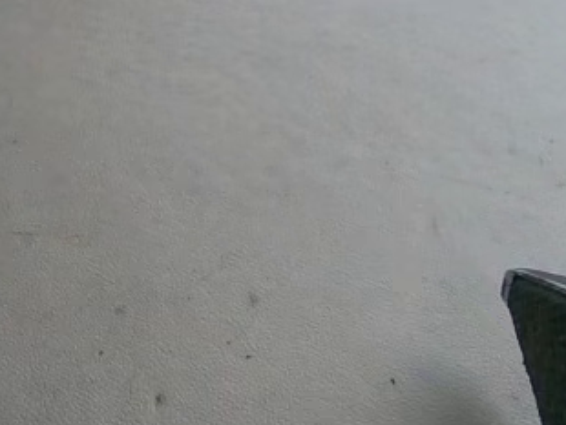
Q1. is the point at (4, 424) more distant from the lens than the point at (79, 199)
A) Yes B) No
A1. B)

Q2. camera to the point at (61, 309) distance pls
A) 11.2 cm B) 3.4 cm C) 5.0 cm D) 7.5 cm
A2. A)

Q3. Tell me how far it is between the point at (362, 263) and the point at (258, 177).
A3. 2.7 cm

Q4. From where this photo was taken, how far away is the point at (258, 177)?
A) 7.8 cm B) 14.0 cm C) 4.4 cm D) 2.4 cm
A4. B)

